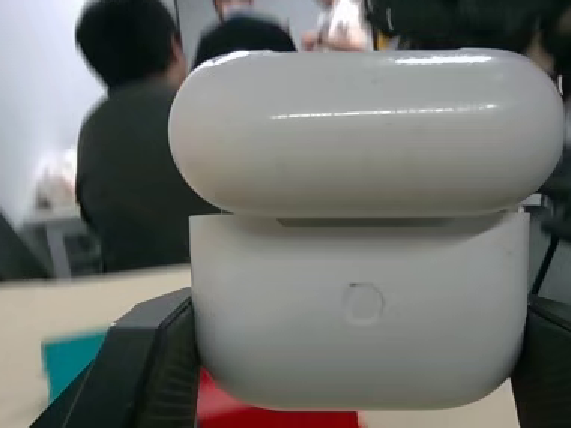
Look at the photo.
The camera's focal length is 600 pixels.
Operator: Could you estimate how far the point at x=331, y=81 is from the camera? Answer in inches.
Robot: About 2.9 inches from the camera.
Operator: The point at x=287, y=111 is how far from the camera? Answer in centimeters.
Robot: About 7.2 centimeters from the camera.
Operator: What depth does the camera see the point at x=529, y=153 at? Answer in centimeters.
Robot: I'd say 7.5 centimeters.
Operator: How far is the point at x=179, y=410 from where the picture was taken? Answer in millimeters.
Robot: 83 millimeters or so.
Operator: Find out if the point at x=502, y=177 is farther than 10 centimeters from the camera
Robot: No.
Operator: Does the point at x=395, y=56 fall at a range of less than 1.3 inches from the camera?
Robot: No.
